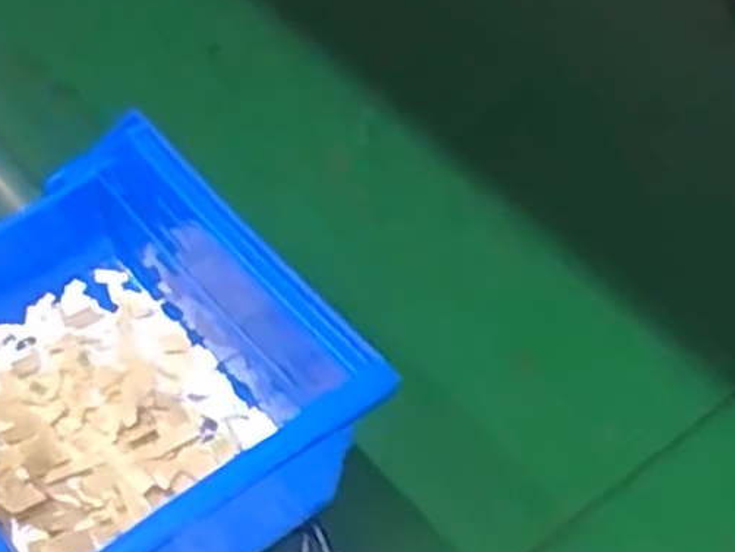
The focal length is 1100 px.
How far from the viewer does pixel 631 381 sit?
38.6cm

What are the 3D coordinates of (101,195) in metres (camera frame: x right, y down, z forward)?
(-0.085, -0.026, 0.346)

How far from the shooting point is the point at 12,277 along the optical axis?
13.31 inches

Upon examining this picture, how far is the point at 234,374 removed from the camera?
0.343 metres

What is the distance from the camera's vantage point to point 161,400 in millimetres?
331

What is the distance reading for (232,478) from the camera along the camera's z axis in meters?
0.251

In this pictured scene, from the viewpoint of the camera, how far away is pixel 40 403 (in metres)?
0.327

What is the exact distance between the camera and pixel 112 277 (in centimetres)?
35.8

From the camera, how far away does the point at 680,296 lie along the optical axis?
409 mm

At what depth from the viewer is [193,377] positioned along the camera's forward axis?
33.9 cm
